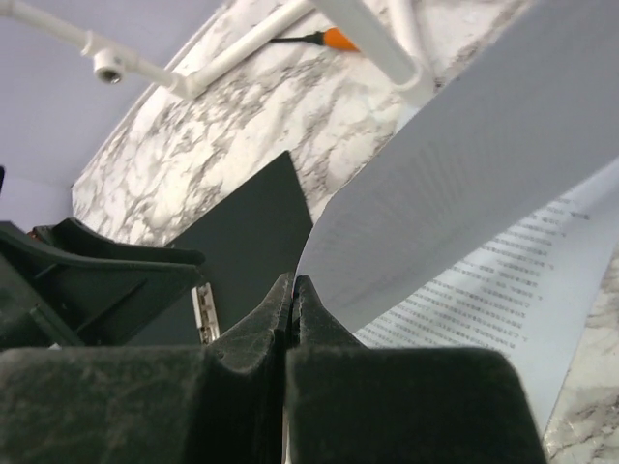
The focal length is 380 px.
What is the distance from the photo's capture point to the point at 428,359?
0.106 ft

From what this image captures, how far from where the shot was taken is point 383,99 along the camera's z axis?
0.414 m

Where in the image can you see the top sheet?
(464,165)

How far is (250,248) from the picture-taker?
0.508m

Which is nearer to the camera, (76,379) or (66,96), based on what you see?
(76,379)

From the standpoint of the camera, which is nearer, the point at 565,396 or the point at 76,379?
the point at 76,379

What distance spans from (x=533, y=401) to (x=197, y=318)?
418 mm

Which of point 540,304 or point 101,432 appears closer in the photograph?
point 101,432

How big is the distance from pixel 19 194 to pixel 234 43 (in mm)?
682

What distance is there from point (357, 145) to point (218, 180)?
0.797 ft

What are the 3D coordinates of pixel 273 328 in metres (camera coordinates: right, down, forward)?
(-0.009, 0.023, 0.091)

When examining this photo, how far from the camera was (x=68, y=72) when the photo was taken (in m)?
0.678

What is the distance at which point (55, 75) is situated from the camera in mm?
677

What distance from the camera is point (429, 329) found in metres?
0.351

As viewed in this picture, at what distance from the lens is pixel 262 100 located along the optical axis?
536mm

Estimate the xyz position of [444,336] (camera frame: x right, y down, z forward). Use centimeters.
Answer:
(11.9, 9.3, 34.2)

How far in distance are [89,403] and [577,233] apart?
1.130 ft

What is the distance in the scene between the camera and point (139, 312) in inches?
9.68
